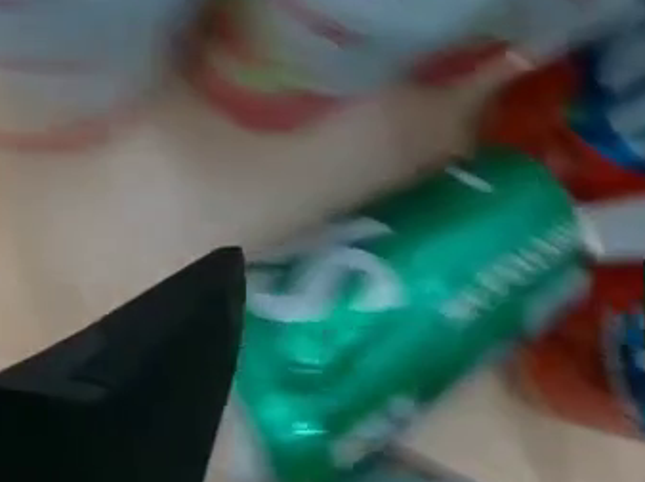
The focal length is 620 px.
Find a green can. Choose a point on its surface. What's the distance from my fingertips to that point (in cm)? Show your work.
Where the fingertips would meet: at (449, 278), depth ≈ 10.9 cm
Green can: at (394, 300), depth ≈ 16.1 cm
Forward = object depth - fingertip depth = 16.1 - 10.9 = 5.2 cm
Right of the fingertips ≈ -0.9 cm
Down from the fingertips ≈ 1.4 cm
Distance = sqrt(forward^2 + right^2 + down^2) = sqrt(5.2^2 + (-0.9)^2 + 1.4^2) = 5.5 cm
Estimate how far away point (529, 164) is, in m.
0.199
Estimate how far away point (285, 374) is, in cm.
14.7
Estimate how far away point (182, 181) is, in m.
0.222
